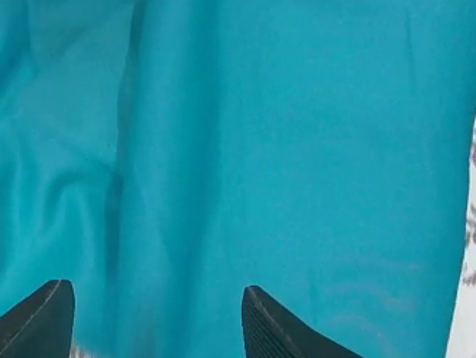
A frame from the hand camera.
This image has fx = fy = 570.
Would a 60 mm advance of the TCP along its approach vector fall short of the teal cloth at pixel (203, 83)? Yes or no?

yes

Q: lateral offset of the teal cloth from the end effector's fingertips. (in mm) Just the number. Use signs: + is right.

18

